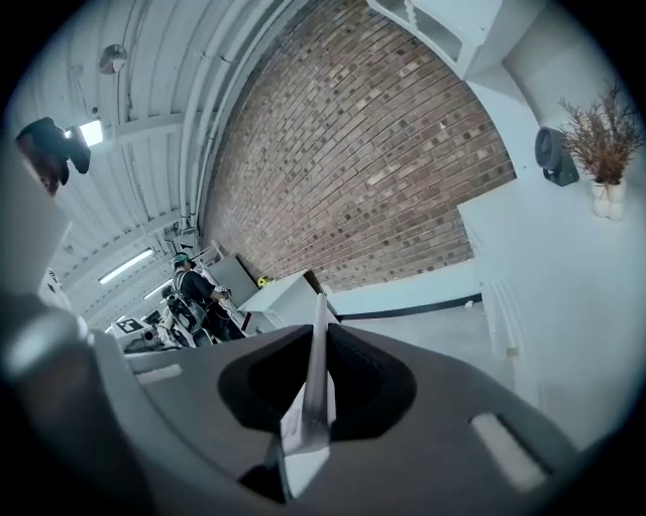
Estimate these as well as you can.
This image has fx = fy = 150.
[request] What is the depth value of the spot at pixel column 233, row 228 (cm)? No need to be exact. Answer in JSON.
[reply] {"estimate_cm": 208}
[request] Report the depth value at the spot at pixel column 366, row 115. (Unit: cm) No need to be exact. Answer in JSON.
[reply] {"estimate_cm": 69}
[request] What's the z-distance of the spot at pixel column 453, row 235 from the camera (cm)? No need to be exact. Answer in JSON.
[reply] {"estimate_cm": 78}
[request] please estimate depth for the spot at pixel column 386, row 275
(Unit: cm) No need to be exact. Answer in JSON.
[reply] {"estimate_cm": 118}
